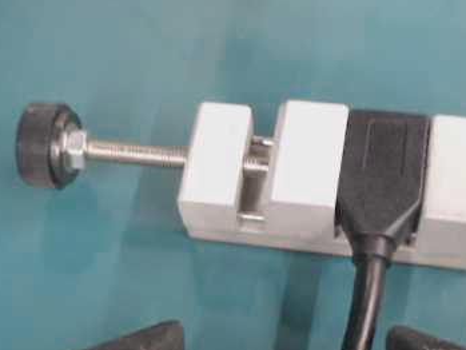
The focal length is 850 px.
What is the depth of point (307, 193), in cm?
17.2
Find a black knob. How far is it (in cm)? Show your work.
Location: (44, 122)
Edges: (44, 186), (51, 102)
Size in pixels = sqrt((51 - 44)^2 + (186 - 102)^2) = 84 px
Real size ≈ 1.8 cm
Distance from the camera = focal length * real size / size in pixels = 850 * 1.8 / 84 = 18.2 cm
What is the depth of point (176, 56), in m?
0.216
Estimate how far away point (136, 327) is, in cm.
18.9
